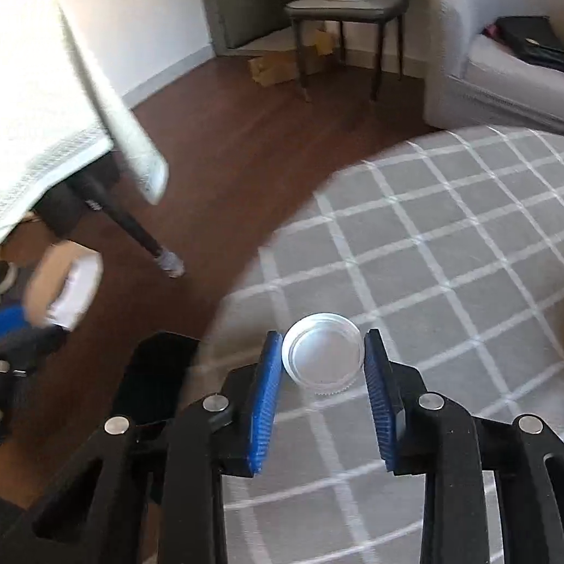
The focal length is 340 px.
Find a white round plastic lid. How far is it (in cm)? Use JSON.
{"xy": [321, 350], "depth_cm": 11.7}
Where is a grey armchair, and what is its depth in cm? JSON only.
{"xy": [476, 82], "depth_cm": 76.5}
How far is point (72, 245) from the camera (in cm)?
15.4
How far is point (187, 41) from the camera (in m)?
1.693
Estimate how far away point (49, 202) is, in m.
0.867
